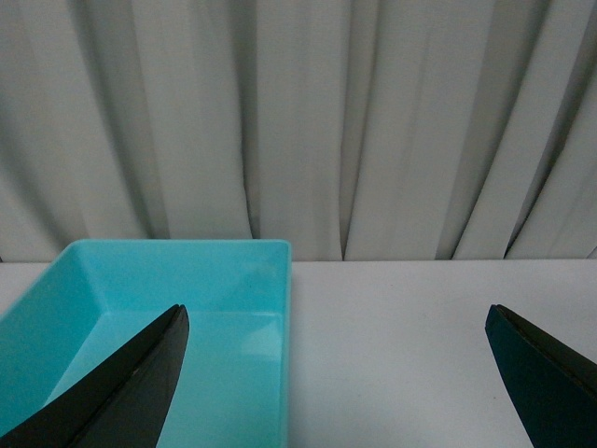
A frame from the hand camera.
Q1. Which sits closer to the camera, the point at (x=337, y=273) or the teal bin at pixel (x=233, y=355), in this frame?
A1. the teal bin at pixel (x=233, y=355)

Q2. Can you tell how far the point at (x=191, y=283) is from the camera? No need to be exact. Write numbers in words.
A2. forty-two centimetres

Q3. Based on this photo, what's the distance between the point at (x=110, y=20) and the teal bin at pixel (x=233, y=355)? No need to be exact. Write numbers in words.
A3. thirty-seven centimetres

Q4. is the point at (x=389, y=419) more distant from the lens than the point at (x=51, y=210)
Yes or no?
A4. no

Q5. Depth to the point at (x=255, y=99), please. No need to be exact. Write numbers in words.
A5. forty-two centimetres

Q6. Any idea how far the point at (x=337, y=273) is from the point at (x=389, y=419)? No need to be exact. Write numbers in words.
A6. twenty-two centimetres

